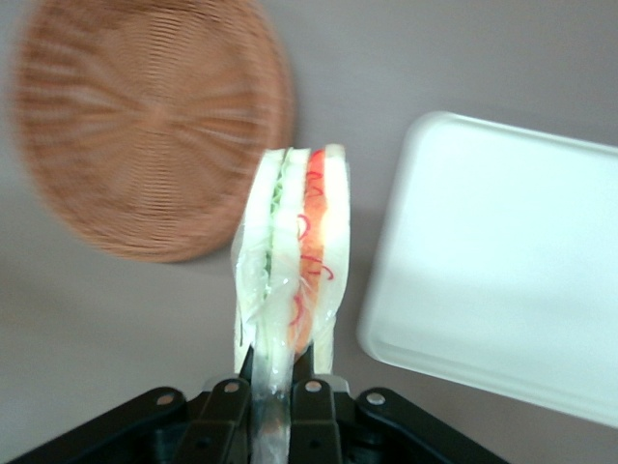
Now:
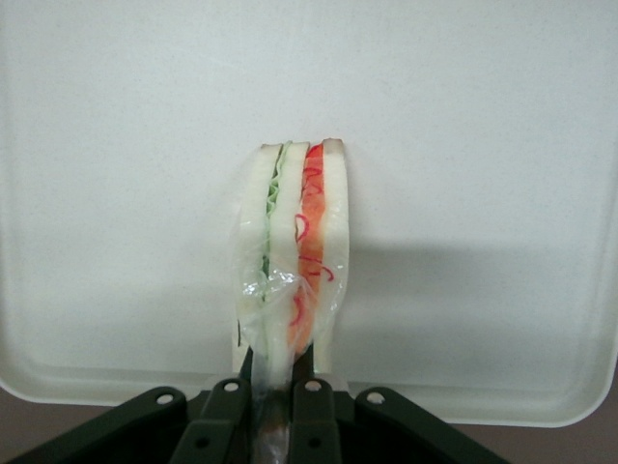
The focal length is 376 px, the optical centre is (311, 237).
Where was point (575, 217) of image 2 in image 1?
out of view
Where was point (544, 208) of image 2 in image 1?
out of view
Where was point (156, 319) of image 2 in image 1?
[462, 333]
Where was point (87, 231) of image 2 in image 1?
[439, 277]
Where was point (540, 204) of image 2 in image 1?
out of view
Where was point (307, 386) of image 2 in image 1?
on the gripper
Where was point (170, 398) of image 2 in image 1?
on the gripper
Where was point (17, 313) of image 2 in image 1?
[384, 313]
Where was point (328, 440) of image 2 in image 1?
on the gripper
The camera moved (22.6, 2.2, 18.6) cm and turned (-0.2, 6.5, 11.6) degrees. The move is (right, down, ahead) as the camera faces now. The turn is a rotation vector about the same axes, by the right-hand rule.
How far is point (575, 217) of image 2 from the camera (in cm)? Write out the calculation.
Match in image 1: out of view, so can't triangulate
Estimated depth ≈ 21.6 cm
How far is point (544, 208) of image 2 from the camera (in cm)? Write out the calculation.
Match in image 1: out of view, so can't triangulate
Estimated depth ≈ 21.5 cm
